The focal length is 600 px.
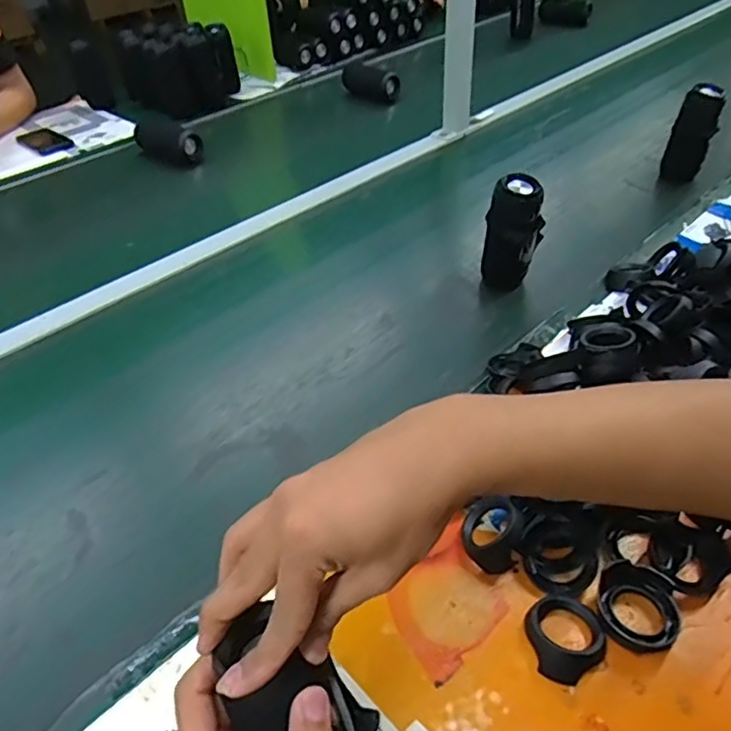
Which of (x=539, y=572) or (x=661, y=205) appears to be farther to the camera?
(x=661, y=205)

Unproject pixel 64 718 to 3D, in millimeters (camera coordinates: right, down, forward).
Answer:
(-229, 269, 460)

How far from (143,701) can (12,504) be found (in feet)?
0.94

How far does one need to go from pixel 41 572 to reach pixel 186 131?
99.8 centimetres

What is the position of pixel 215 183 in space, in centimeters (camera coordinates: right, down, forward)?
(-35.0, -42.5, 141.1)

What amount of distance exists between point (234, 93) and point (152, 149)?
0.44 m

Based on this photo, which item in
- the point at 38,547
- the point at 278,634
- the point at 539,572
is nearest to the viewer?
the point at 278,634

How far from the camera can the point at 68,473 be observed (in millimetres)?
668

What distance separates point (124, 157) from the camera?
4.391ft

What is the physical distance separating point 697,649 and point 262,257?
2.573ft

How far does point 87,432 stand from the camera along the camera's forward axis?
72.1cm

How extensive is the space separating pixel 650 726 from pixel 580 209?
0.91 m

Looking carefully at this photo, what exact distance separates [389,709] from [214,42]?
1516mm

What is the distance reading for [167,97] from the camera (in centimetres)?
143.8

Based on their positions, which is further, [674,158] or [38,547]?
[674,158]

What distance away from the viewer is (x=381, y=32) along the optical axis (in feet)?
5.90

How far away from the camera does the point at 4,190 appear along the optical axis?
1269 millimetres

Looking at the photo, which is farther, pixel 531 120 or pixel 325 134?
pixel 325 134

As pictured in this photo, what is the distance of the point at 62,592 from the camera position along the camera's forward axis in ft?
1.81

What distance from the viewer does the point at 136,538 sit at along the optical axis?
596 millimetres

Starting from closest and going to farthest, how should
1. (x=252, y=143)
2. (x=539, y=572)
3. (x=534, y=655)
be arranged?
(x=534, y=655) → (x=539, y=572) → (x=252, y=143)

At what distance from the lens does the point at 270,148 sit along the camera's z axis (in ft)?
4.99

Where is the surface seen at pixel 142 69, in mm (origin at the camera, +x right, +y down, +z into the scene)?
(-531, -704, 1437)
